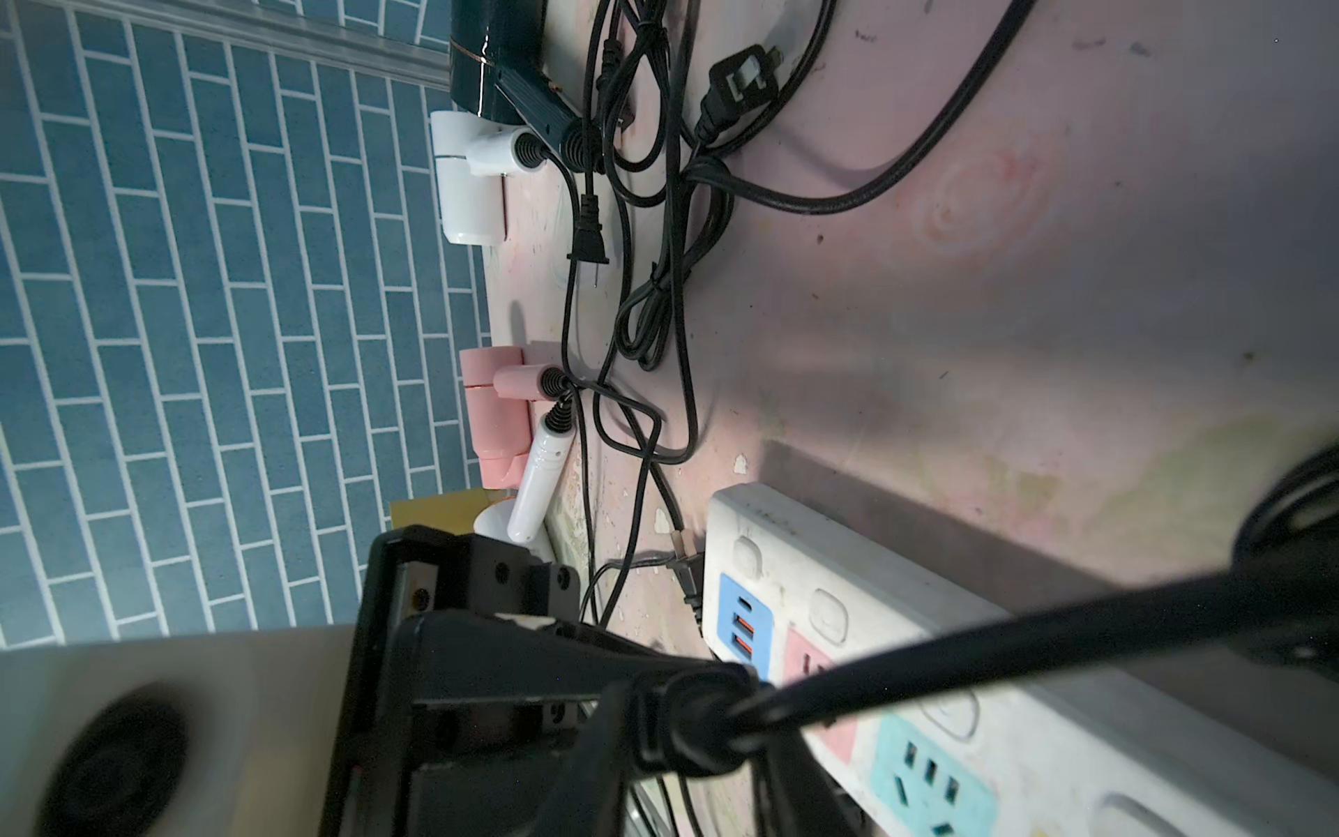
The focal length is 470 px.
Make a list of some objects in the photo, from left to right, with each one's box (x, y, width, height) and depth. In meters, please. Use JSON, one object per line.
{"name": "white hair dryer", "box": [430, 111, 115, 135], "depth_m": 0.467}
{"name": "dark green hair dryer", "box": [451, 0, 147, 172], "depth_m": 0.364}
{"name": "pink hair dryer", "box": [460, 346, 103, 143], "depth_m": 0.503}
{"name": "black power cord", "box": [547, 0, 488, 626], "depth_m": 0.203}
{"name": "black power plug", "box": [568, 195, 41, 69], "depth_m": 0.315}
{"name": "black power plug", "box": [594, 37, 40, 92], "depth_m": 0.281}
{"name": "black power plug", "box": [667, 531, 37, 100], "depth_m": 0.272}
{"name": "black power plug", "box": [694, 44, 87, 102], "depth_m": 0.183}
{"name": "white power strip", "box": [703, 484, 636, 353], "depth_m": 0.175}

